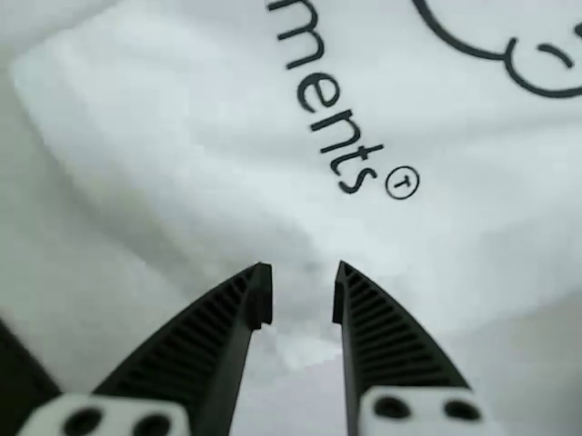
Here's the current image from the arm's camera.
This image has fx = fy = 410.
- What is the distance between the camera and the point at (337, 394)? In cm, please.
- The point at (337, 394) sits about 20.5cm away.
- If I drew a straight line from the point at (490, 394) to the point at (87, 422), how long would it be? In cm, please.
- That's roughly 20.3cm.
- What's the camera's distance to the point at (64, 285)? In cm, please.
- 16.4cm from the camera.
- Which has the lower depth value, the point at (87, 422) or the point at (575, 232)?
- Going with the point at (87, 422).
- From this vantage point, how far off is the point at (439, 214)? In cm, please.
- Its depth is about 16.4cm.
